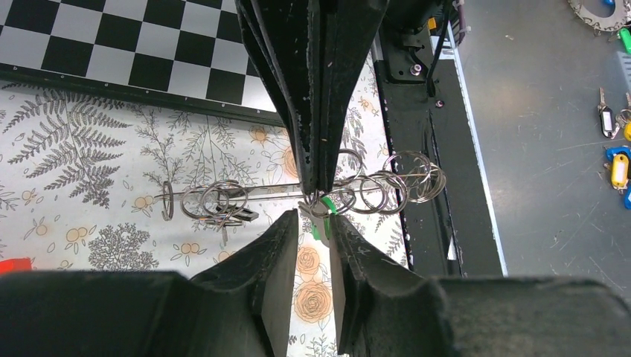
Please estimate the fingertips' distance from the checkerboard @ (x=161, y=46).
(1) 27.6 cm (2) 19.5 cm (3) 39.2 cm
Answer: (1) 27.6 cm
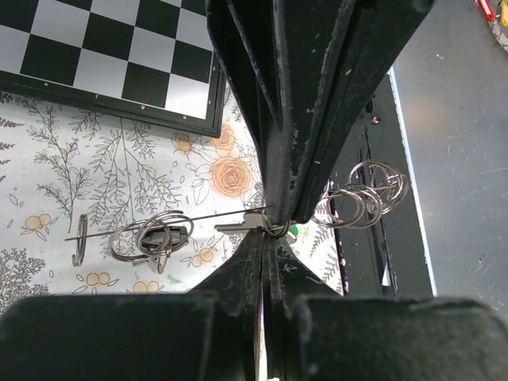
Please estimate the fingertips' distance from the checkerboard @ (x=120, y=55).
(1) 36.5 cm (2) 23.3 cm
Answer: (2) 23.3 cm
